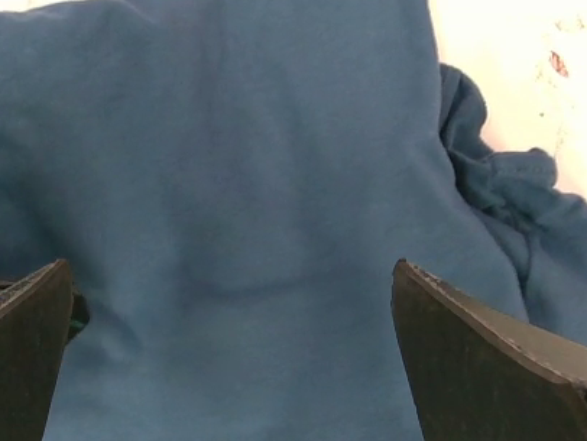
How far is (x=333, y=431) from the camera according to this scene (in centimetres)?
21.4

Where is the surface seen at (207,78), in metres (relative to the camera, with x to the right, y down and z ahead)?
(-0.035, -0.057, 0.224)

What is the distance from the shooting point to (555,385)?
3.10 inches

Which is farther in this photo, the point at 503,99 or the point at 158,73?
the point at 503,99

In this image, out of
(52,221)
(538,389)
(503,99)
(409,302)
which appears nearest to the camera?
(538,389)

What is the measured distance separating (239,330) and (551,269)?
0.406 ft

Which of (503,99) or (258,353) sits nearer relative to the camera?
(258,353)

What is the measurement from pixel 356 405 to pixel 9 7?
23.9cm

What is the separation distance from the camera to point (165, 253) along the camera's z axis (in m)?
0.218

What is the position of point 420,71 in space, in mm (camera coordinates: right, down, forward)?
(49, -58, 223)

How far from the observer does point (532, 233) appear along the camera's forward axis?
0.235 meters

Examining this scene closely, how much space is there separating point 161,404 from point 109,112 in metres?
0.114

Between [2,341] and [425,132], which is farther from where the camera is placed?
[425,132]

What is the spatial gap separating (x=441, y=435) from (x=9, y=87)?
18.6 centimetres

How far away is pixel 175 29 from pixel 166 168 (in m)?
0.056

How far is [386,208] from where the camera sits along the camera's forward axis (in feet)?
0.717

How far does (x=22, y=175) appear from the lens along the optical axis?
20.7cm

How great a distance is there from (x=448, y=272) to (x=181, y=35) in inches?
5.44

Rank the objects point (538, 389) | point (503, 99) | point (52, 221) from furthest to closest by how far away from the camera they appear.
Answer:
point (503, 99) > point (52, 221) > point (538, 389)

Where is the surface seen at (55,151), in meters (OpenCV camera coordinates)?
(-0.091, -0.027, 0.208)

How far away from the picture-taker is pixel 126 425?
21.2 centimetres

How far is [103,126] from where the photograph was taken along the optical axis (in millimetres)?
214

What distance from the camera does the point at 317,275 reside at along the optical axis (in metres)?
0.221
